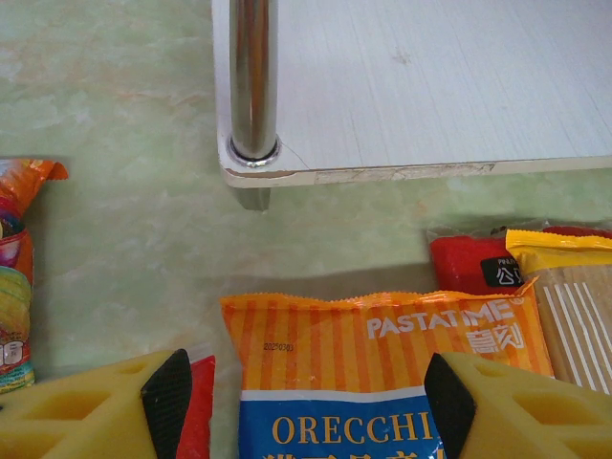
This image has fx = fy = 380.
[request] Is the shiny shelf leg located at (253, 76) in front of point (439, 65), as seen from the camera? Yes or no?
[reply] yes
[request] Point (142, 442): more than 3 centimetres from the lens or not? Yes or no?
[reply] yes
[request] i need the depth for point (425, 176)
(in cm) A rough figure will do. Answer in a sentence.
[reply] From the viewpoint of this photo, point (425, 176) is 24 centimetres away.
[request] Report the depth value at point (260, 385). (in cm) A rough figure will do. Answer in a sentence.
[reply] From the lens, point (260, 385) is about 19 centimetres away.
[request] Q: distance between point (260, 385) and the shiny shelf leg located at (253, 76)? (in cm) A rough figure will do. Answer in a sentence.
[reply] The straight-line distance between point (260, 385) and the shiny shelf leg located at (253, 76) is 15 centimetres.
